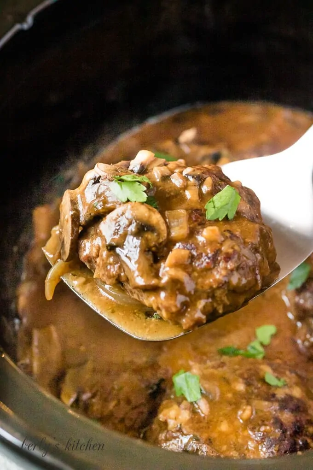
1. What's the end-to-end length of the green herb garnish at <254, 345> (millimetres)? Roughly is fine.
30 mm
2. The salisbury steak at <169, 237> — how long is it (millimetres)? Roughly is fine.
94 mm
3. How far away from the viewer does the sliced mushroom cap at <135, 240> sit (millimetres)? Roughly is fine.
272 mm
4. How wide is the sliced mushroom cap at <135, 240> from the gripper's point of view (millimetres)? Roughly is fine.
25 mm
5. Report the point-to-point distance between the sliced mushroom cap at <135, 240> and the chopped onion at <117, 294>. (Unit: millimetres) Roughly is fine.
42 mm
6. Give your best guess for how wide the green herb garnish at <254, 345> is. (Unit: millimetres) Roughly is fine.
15 mm
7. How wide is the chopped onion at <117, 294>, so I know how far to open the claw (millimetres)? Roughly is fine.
7 mm
